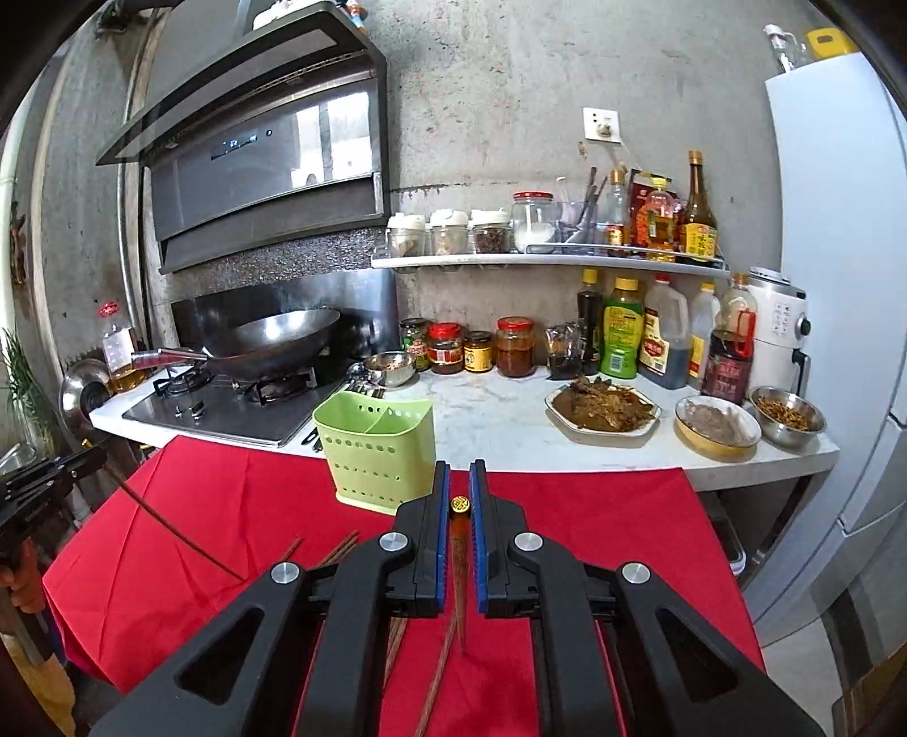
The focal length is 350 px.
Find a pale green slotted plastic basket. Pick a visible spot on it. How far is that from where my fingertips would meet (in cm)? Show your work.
Where the fingertips would meet: at (460, 484), depth: about 12.9 cm
Pale green slotted plastic basket: at (379, 444), depth: about 38.5 cm
Forward = object depth - fingertip depth = 38.5 - 12.9 = 25.6 cm
Right of the fingertips: about -9.0 cm
Down from the fingertips: about 2.7 cm
Straight-line distance = sqrt(forward^2 + right^2 + down^2) = sqrt(25.6^2 + (-9.0)^2 + 2.7^2) = 27.3 cm
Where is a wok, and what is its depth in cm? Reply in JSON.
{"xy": [266, 354], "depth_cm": 61.6}
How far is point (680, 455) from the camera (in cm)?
49.8
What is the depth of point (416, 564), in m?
0.071
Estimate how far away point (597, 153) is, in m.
0.638
